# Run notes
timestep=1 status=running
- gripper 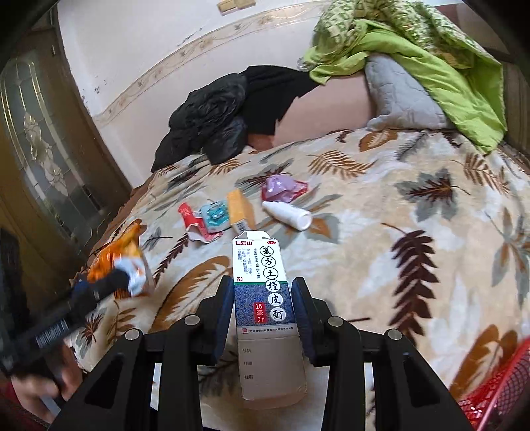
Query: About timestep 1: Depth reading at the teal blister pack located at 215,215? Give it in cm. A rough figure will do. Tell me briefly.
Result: 37 centimetres.
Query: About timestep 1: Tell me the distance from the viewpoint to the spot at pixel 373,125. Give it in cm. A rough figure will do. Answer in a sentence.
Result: The camera is 48 centimetres from the spot at pixel 373,125.
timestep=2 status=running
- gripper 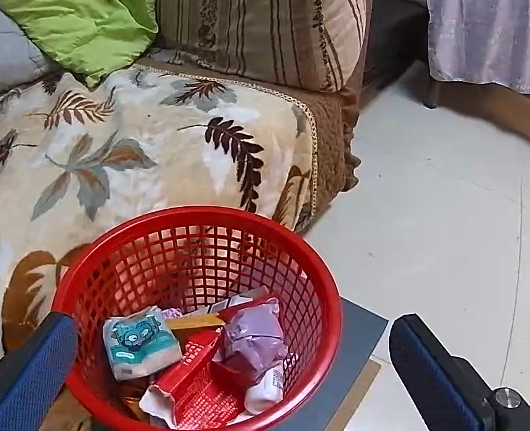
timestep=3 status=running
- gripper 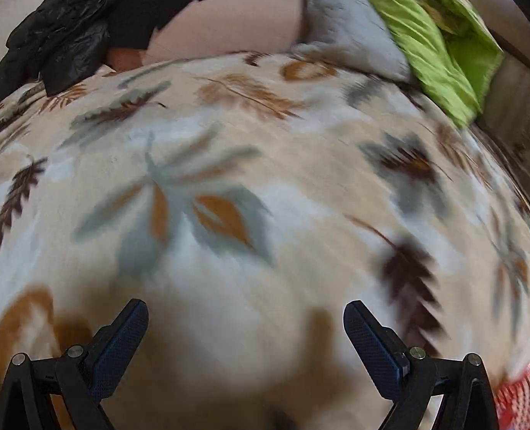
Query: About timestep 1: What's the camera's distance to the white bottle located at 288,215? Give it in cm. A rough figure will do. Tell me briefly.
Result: About 30 centimetres.
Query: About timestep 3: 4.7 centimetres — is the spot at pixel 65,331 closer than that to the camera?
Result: No
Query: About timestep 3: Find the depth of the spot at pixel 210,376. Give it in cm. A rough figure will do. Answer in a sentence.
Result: I'd say 9 centimetres.
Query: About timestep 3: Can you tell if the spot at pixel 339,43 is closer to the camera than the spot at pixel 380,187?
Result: No
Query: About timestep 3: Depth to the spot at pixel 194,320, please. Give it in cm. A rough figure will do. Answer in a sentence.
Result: It's roughly 10 centimetres from the lens.
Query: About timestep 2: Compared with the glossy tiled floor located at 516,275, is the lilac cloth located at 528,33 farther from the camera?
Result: Yes
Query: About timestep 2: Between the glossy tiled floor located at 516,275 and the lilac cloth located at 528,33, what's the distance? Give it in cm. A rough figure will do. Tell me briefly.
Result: Estimated: 111 centimetres.
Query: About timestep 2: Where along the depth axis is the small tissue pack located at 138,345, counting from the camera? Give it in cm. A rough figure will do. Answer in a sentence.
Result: I'd estimate 26 centimetres.
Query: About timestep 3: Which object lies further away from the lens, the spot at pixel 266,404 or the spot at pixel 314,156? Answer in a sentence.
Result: The more distant is the spot at pixel 314,156.
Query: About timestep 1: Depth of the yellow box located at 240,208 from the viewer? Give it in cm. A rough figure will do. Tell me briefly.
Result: Around 31 centimetres.
